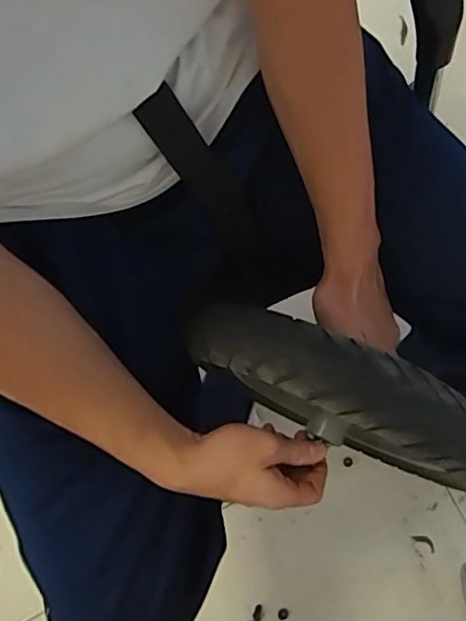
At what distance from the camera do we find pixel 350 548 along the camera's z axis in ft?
3.056

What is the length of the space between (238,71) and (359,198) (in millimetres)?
144

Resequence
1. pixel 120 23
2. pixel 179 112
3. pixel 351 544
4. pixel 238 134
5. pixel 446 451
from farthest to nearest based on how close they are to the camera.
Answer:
pixel 351 544
pixel 238 134
pixel 179 112
pixel 446 451
pixel 120 23

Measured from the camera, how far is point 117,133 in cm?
39.8

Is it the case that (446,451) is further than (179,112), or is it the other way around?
(179,112)

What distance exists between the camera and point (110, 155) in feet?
1.344

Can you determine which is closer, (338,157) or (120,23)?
(120,23)

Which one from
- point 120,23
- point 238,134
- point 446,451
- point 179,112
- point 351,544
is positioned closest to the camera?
point 120,23

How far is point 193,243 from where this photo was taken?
1.506 ft

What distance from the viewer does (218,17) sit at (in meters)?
0.399

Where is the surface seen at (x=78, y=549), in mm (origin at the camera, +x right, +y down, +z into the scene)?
(-109, 176, 456)

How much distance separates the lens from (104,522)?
45.4cm

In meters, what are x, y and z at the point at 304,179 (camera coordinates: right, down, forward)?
(0.058, -0.102, 0.421)

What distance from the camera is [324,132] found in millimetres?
388

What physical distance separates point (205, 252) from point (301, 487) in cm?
21.1

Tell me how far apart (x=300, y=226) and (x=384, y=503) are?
25.06 inches

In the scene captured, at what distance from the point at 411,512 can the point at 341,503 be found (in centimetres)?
11.7

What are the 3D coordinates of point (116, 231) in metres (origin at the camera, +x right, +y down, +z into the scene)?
(-0.086, -0.063, 0.450)

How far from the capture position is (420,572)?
90.4 cm

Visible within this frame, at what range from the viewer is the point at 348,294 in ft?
1.402

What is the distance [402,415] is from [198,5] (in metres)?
0.307

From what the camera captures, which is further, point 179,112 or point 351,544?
point 351,544

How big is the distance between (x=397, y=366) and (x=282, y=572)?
2.298ft
